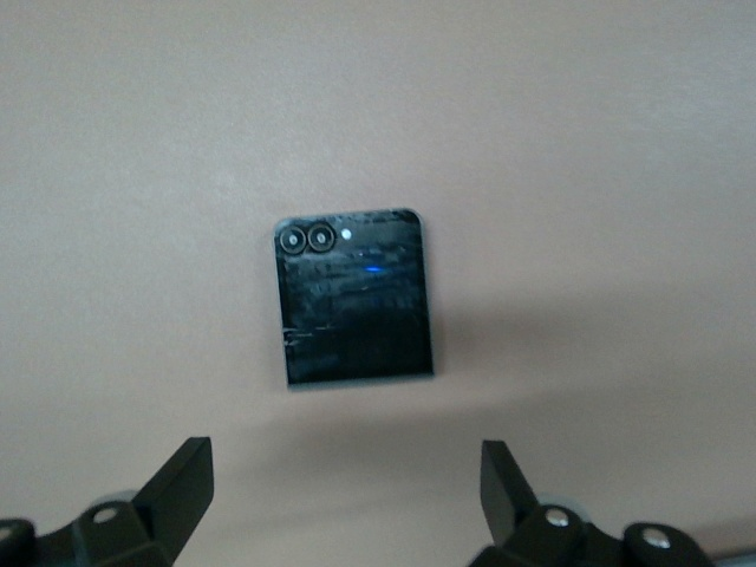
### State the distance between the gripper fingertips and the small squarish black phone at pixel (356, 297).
7.8 centimetres

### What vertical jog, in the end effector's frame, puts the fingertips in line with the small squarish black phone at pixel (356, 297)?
4.7 centimetres up

